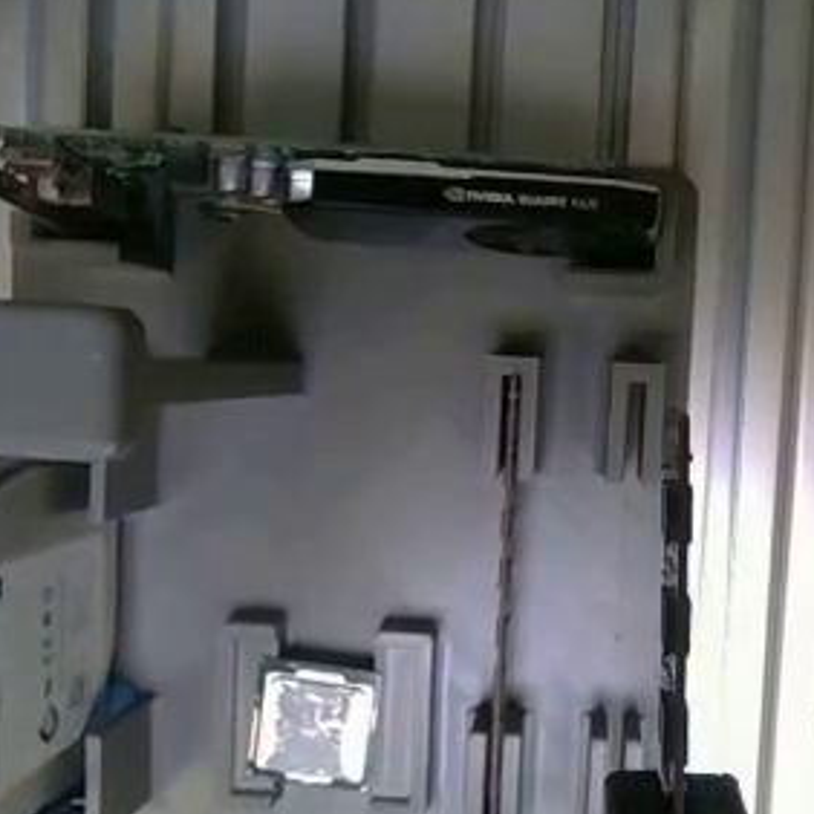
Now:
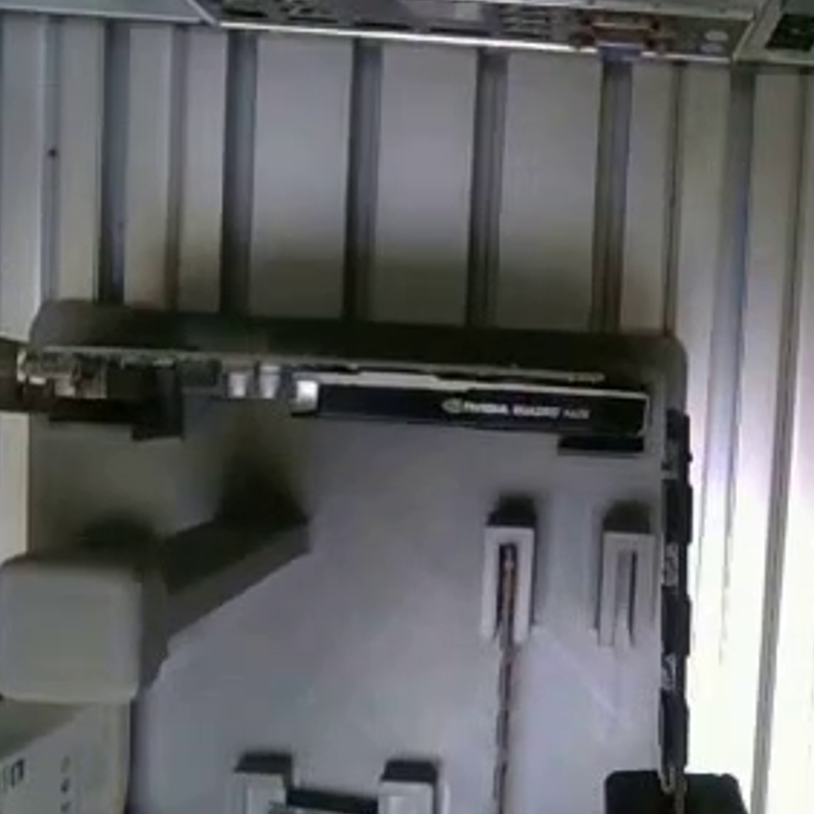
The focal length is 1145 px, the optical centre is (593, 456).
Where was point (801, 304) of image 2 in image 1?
out of view
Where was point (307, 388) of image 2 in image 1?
[302, 179]
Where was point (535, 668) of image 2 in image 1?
[539, 514]
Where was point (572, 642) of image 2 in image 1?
[579, 485]
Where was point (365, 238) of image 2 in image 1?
[363, 66]
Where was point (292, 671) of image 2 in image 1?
[287, 519]
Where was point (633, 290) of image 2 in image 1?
[642, 121]
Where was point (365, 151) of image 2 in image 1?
out of view
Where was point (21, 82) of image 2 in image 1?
out of view
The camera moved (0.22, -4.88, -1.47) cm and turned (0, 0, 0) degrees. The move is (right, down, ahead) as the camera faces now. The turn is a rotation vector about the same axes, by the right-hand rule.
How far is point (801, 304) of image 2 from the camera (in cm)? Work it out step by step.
Same point in image 1: out of view, so can't triangulate
Estimated depth ≈ 36.0 cm
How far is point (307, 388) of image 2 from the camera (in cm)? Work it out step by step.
Same point in image 1: (302, 179)
Lens distortion: small
With the camera's turn undone = (302, 179) rotated by (0, 0, 0) degrees = (302, 179)
Disparity in y = 179 − 388 = -209 px
Pixels from centre = 179 − 456 = -277 px
Depth = (focal length × move down − pixels from centre × move ahead) / disparity = (1145 × (-4.88) − (-277) × (-1.47)) / (-209) = (-5587.6 − 407.19) / (-209) = -5994.79 / (-209) = 28.7 cm
